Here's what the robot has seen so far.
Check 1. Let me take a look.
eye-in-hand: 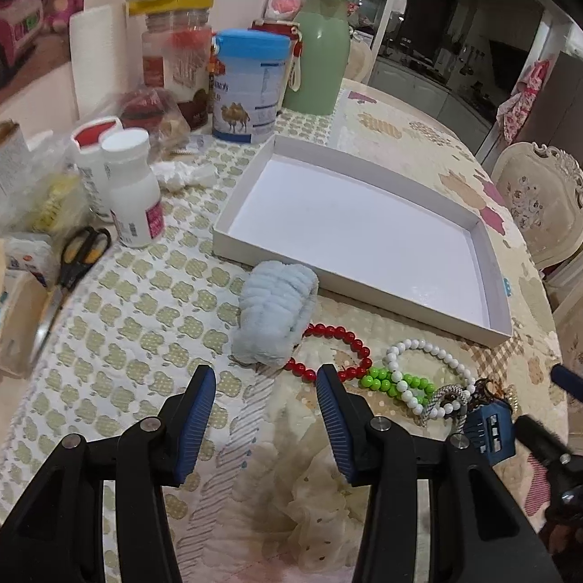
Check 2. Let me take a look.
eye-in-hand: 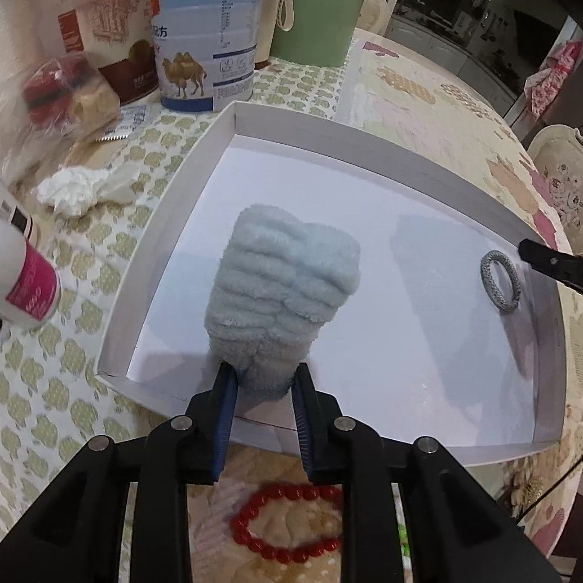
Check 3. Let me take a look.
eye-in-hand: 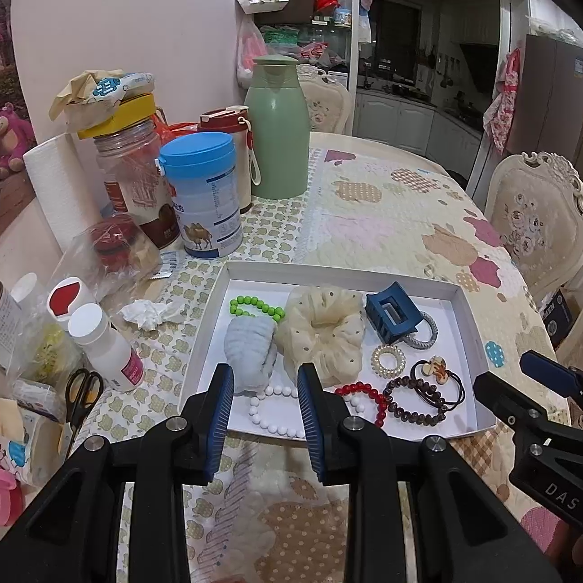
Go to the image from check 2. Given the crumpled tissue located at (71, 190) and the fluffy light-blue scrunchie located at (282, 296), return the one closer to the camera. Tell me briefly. Should be the fluffy light-blue scrunchie.
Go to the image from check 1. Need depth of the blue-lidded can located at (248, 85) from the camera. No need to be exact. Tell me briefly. Roughly 11 inches.
